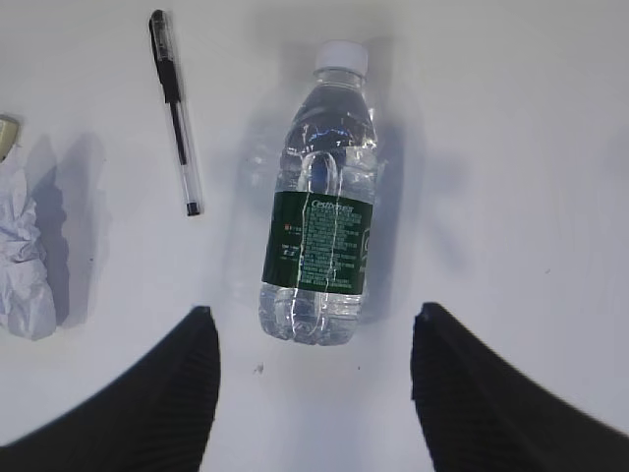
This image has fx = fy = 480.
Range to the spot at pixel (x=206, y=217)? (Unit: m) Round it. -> 0.34 m
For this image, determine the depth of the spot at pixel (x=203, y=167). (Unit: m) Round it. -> 0.34 m
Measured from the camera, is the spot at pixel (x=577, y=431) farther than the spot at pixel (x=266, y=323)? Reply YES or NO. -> NO
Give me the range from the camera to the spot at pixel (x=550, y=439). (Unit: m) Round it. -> 0.07 m
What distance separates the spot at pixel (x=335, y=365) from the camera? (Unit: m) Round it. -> 0.32 m
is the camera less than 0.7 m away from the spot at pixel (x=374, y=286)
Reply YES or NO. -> YES
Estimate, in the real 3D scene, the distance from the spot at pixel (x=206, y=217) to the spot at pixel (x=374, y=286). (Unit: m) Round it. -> 0.13 m
